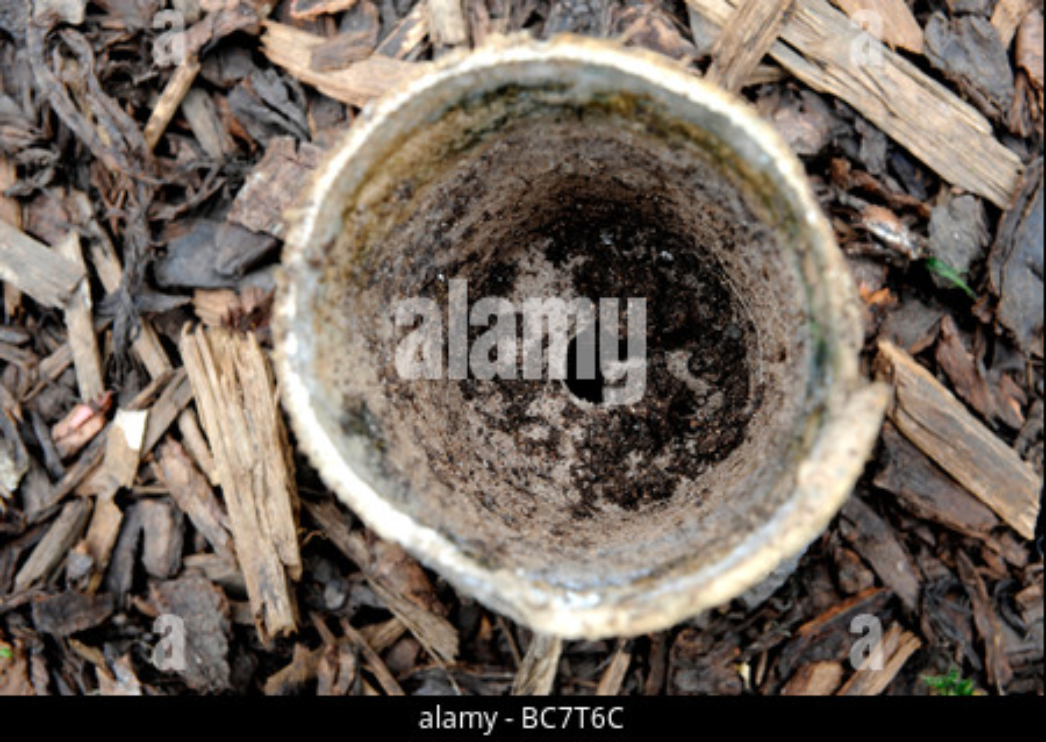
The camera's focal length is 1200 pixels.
Judging from the image, the wet bark piece at pixel 249,466 is about 5 cm long.
The round pot rim is approximately 7 cm in width.
Between the round pot rim and the wet bark piece at pixel 249,466, the one that lies farther from the camera is the wet bark piece.
